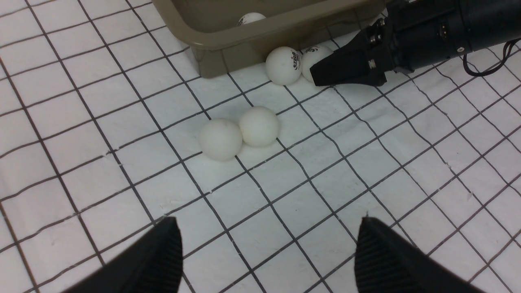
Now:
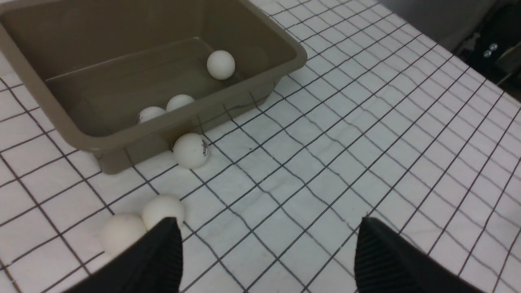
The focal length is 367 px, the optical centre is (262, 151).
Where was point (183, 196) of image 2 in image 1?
[278, 112]
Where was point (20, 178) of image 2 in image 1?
[125, 72]
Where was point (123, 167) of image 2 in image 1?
[219, 73]
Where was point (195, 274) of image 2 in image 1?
[284, 188]
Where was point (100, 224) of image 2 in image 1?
[198, 126]
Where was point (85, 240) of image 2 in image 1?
[184, 139]
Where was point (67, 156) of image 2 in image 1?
[168, 57]
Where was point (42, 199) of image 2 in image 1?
[145, 95]
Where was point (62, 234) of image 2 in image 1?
[163, 130]
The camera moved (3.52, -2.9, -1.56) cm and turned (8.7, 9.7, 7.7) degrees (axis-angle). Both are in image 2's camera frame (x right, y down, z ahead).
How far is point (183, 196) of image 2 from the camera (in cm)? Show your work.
In image 1: (278, 112)
Lens distortion: small
With the camera's turn undone = (278, 112) rotated by (-8.7, -9.7, -7.7) degrees = (214, 170)
Shift in x = 214 - 183 = 31 px
Pixels from centre = 214 - 262 = -48 px
Depth = (focal length * move right - pixels from centre * move ahead) / shift = (367 * 3.52 - (-48) * (-1.56)) / 31 = (1291.84 - 74.88) / 31 = 1216.96 / 31 = 39.3 cm
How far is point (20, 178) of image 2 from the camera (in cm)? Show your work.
In image 1: (125, 72)
Lens distortion: small
With the camera's turn undone = (125, 72) rotated by (-8.7, -9.7, -7.7) degrees = (46, 149)
Shift in y = 149 - 178 = -29 px
Pixels from centre = 149 - 151 = -2 px
Depth = (focal length * move down - pixels from centre * move ahead) / shift = (367 * (-2.9) - (-2) * (-1.56)) / (-29) = (-1064.3 - 3.12) / (-29) = -1067.42 / (-29) = 36.8 cm
